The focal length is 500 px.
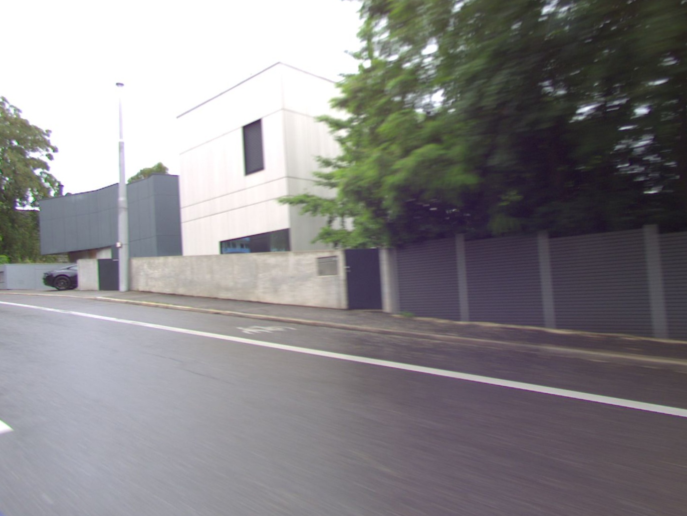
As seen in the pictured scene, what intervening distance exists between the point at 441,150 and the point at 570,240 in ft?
9.32

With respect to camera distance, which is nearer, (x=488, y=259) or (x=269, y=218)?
(x=488, y=259)

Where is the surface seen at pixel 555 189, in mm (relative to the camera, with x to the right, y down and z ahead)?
(3971, -1250, 9119)

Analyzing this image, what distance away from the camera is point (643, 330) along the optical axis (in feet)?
25.9

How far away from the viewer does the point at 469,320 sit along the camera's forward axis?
10.2 m

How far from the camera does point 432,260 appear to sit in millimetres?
10832

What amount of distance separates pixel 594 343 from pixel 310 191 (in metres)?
11.8

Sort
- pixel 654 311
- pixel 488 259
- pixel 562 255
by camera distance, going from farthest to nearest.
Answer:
pixel 488 259 → pixel 562 255 → pixel 654 311

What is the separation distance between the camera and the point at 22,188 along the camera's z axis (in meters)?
37.9

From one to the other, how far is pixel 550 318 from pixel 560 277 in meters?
0.74

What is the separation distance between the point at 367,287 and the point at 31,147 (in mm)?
39781

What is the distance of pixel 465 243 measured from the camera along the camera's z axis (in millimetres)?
10264

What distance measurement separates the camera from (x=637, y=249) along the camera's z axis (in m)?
7.93

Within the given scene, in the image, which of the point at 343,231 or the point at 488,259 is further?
the point at 343,231

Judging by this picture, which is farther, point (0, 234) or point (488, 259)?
point (0, 234)

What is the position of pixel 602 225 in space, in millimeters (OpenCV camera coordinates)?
(4728, -579, 8816)

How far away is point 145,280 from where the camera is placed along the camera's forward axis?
20.1 m

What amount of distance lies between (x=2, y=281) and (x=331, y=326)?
2679cm

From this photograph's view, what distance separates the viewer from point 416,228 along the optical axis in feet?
35.5

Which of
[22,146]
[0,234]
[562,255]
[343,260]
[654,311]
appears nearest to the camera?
[654,311]

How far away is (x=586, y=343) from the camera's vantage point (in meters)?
7.38

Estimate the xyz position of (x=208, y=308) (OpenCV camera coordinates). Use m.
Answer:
(-3.84, 1.41, 14.55)

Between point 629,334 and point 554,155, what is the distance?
11.2 ft
